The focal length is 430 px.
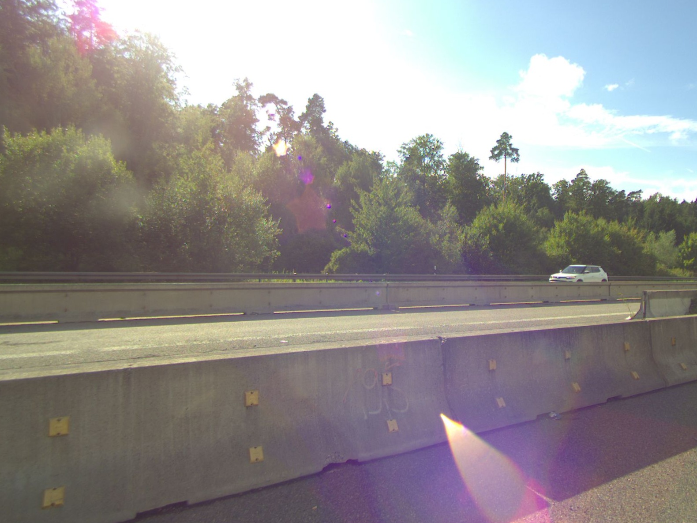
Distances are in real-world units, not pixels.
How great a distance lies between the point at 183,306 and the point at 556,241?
43.8 meters

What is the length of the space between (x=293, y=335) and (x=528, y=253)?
3548 centimetres

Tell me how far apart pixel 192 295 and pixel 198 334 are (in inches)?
134

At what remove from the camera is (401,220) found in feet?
101

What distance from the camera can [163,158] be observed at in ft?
144

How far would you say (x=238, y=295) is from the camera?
1126 centimetres

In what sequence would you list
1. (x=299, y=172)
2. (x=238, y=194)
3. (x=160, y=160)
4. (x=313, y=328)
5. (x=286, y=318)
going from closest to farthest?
(x=313, y=328)
(x=286, y=318)
(x=238, y=194)
(x=160, y=160)
(x=299, y=172)

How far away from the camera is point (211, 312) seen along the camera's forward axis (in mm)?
10947

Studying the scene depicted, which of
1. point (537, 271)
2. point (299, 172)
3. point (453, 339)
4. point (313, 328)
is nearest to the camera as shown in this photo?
point (453, 339)

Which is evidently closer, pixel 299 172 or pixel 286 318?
pixel 286 318

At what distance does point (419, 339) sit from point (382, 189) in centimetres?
2670

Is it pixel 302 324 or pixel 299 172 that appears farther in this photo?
pixel 299 172

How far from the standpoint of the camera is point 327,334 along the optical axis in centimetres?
785

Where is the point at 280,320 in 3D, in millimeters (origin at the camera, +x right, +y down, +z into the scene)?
(-1467, 1243, 9519)

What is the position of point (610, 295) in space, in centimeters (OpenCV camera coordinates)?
(1164, 147, 1892)

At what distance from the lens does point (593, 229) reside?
43915 millimetres

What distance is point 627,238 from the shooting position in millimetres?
45806

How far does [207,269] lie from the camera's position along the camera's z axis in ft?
85.4

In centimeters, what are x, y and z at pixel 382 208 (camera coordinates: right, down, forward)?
(238, -356, 3014)

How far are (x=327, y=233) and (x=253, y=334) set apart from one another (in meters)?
34.2

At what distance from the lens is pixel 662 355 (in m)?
5.31

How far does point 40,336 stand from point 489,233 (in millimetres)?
34956

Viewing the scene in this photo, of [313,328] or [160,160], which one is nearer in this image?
[313,328]
